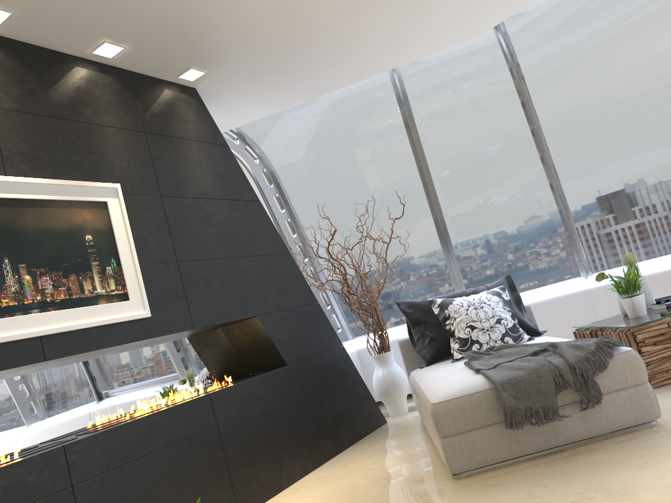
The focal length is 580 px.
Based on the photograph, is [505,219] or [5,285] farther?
[505,219]

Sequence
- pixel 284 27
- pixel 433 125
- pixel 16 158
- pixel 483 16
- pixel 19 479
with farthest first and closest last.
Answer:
pixel 433 125 → pixel 483 16 → pixel 284 27 → pixel 16 158 → pixel 19 479

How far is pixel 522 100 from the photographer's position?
5.83 meters

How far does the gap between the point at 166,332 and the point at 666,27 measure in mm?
4726

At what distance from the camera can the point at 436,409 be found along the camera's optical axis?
3.11 meters

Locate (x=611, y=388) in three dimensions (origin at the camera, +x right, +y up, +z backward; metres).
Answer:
(1.45, -0.72, -3.06)

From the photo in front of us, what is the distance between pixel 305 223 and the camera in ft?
21.2

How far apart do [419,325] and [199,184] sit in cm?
207

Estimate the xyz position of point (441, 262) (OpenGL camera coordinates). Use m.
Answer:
(1.16, -0.12, -6.35)

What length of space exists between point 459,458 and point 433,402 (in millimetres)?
313

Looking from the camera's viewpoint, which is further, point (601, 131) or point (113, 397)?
point (601, 131)

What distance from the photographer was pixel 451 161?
20.0 feet

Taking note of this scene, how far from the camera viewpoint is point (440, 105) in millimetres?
5954

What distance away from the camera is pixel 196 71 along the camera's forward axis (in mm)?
4045

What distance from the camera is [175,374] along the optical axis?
3.84 meters

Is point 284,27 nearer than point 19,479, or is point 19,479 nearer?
point 19,479

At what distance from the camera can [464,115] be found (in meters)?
5.96

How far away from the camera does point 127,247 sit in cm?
334

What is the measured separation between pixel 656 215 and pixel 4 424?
5519 millimetres

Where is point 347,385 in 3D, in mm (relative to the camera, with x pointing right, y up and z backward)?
(100, -1103, -4783)

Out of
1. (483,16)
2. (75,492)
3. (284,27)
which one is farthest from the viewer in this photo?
(483,16)

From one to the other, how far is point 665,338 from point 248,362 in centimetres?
289

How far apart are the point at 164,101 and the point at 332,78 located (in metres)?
1.47
